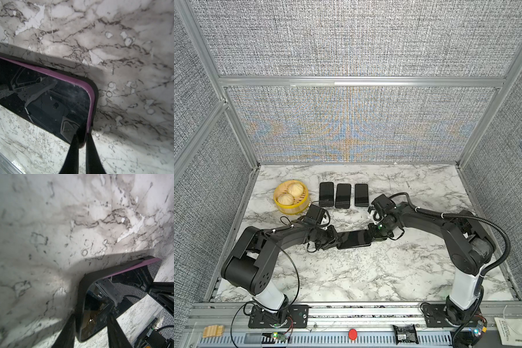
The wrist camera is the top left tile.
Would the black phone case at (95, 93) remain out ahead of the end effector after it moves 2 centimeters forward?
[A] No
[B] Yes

A

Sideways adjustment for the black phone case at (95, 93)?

1.2 centimeters right

